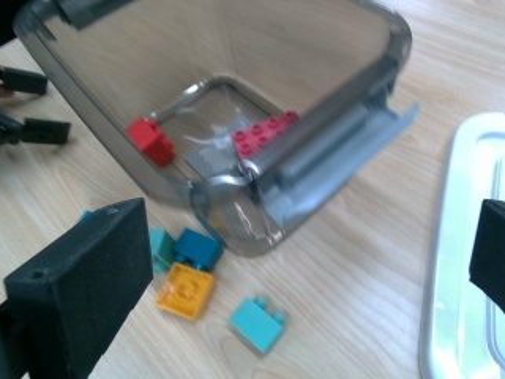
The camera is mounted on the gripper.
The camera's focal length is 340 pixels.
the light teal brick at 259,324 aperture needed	2.3 cm
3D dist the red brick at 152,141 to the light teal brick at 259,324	17.1 cm
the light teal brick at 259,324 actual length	3.2 cm
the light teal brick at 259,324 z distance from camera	21.7 cm
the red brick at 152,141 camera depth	28.6 cm
